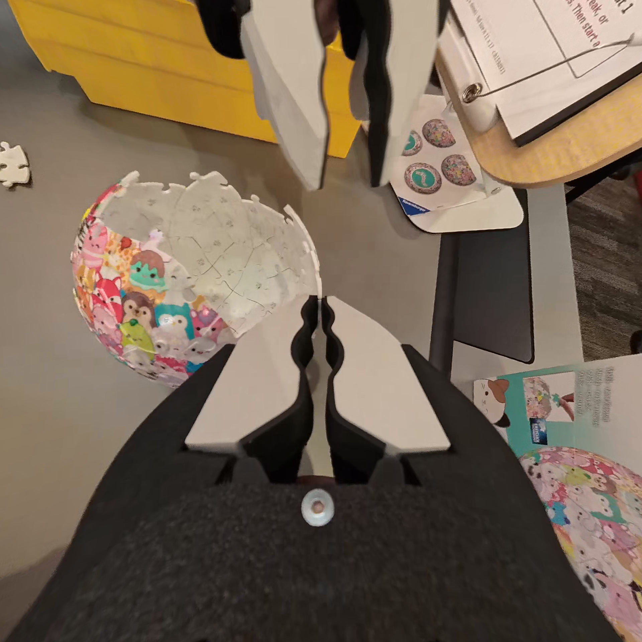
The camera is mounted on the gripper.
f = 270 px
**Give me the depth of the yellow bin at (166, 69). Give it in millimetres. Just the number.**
234

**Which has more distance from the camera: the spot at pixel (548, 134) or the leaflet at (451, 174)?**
leaflet at (451, 174)

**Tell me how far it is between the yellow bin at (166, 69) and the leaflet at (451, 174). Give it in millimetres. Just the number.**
310

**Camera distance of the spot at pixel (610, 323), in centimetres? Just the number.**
125.5

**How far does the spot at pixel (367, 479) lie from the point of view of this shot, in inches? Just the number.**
7.9

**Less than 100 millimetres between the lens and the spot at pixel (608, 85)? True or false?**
False

